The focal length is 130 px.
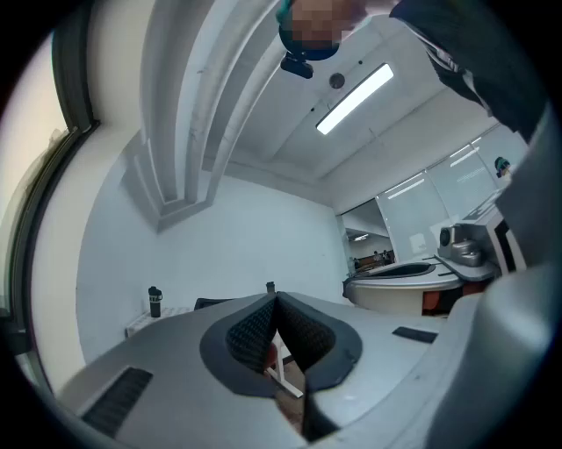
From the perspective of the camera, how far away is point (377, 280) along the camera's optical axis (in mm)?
104

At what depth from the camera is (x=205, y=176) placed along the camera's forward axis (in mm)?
1598

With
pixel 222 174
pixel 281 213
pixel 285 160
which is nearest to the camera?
pixel 222 174

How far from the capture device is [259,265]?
5.324 ft

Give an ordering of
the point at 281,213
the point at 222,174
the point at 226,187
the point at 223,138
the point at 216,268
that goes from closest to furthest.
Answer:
the point at 223,138
the point at 222,174
the point at 216,268
the point at 226,187
the point at 281,213

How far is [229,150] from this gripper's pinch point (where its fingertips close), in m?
1.046

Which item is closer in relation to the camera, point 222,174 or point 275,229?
point 222,174

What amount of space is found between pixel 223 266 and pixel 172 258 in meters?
0.550

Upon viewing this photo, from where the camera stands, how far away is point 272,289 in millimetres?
1405

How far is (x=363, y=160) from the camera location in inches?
101.85

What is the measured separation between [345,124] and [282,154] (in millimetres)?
1400

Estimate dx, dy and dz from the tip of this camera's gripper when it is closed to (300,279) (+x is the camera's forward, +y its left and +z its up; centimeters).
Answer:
(177.2, -27.7, -77.5)

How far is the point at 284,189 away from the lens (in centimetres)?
244.4

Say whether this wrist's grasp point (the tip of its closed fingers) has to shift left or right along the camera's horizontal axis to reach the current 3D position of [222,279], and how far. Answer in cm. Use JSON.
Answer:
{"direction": "left", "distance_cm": 65.6}

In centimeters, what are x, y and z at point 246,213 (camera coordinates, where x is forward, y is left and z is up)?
(176.3, 48.1, 14.4)

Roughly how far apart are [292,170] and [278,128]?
3.294 feet

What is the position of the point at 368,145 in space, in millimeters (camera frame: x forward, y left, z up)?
(2465, -1999, 1829)

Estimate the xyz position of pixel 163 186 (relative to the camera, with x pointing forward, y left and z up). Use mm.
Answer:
(1060, 1204, 387)

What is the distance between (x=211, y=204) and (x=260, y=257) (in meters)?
0.914

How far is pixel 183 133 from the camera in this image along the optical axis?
27.95 inches

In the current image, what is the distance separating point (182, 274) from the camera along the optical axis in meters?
1.107

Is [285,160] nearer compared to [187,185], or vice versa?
[187,185]

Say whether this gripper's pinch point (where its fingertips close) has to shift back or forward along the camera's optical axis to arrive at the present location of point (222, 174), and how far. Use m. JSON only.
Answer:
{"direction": "forward", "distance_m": 0.999}

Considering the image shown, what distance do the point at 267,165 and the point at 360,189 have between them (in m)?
2.094

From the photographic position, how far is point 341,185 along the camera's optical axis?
119.08 inches

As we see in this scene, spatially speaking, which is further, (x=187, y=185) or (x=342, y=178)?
(x=342, y=178)

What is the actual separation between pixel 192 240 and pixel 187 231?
12.4 cm
